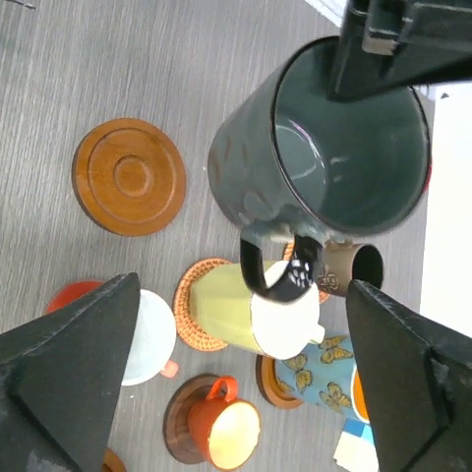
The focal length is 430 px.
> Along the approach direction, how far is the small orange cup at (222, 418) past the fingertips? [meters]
Still 0.037m.
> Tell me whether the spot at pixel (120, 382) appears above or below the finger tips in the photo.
The spot at pixel (120, 382) appears below the finger tips in the photo.
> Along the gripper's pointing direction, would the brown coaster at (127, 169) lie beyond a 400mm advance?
no
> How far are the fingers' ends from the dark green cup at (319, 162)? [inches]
5.3in away.
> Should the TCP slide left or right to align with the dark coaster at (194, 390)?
The answer is left.
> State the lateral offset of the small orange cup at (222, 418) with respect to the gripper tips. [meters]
Looks like 0.020m left.
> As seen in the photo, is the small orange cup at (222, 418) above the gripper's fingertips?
No.
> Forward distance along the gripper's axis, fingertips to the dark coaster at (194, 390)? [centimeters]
The dark coaster at (194, 390) is 7.2cm ahead.
